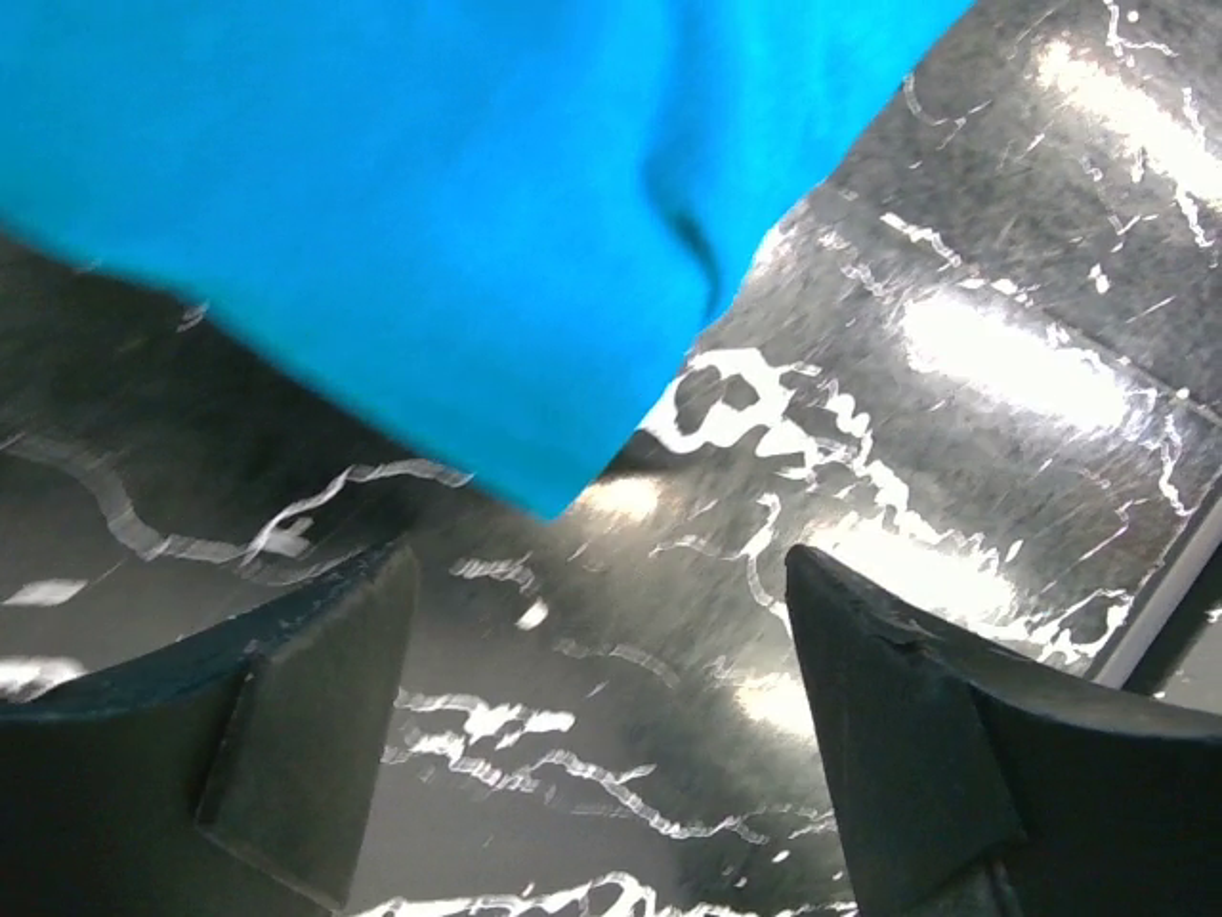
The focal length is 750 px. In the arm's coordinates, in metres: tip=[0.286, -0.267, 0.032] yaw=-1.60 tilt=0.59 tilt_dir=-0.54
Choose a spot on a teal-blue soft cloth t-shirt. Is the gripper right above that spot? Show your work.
Teal-blue soft cloth t-shirt: at (478, 214)
Where the gripper would land: (576, 520)
Offset right in the image: about -0.024 m
Offset up in the image: about 0.066 m
Image right, in the arm's axes = (cos(yaw), sin(yaw)) = (cos(-1.60), sin(-1.60)) = (-0.029, -1.000)
Image up, in the arm's axes = (-sin(yaw), cos(yaw)) = (1.000, -0.029)
Move = offset right * image right + offset up * image up = -0.024 * (-0.029, -1.000) + 0.066 * (1.000, -0.029) = (0.067, 0.022) m
Goal = tip + move = (0.286, -0.267) + (0.067, 0.022) = (0.353, -0.245) m
Length of the move = sqrt(0.067^2 + 0.022^2) = 0.071 m
Lined up (within 0.02 m)? 0.071 >= 0.02, so no
